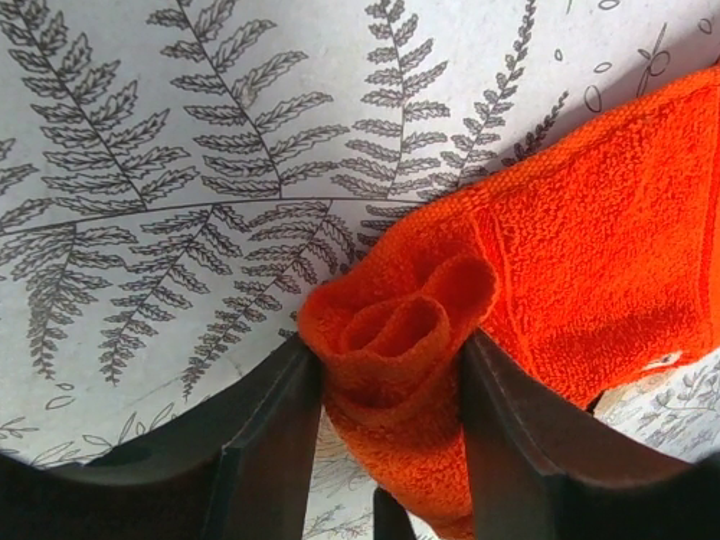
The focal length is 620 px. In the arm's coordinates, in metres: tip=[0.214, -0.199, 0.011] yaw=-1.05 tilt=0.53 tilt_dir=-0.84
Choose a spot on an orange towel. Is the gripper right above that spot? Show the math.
Orange towel: pixel (606, 254)
Where the gripper would land: (389, 338)
Offset right in the picture ≈ 0.066 m
Offset up in the picture ≈ 0.001 m
Picture right, in the arm's axes = (cos(yaw), sin(yaw)) = (cos(-1.05), sin(-1.05)) = (0.498, -0.867)
Picture up, in the arm's axes = (-sin(yaw), cos(yaw)) = (0.867, 0.498)
Move = offset right × picture right + offset up × picture up = 0.066 × (0.498, -0.867) + 0.001 × (0.867, 0.498) = (0.034, -0.057) m
Target = tip + move = (0.214, -0.199) + (0.034, -0.057) = (0.248, -0.256) m
Distance to move = √(0.034² + (-0.057)²) = 0.066 m
Lined up (within 0.02 m)? 0.066 ≥ 0.02, so no
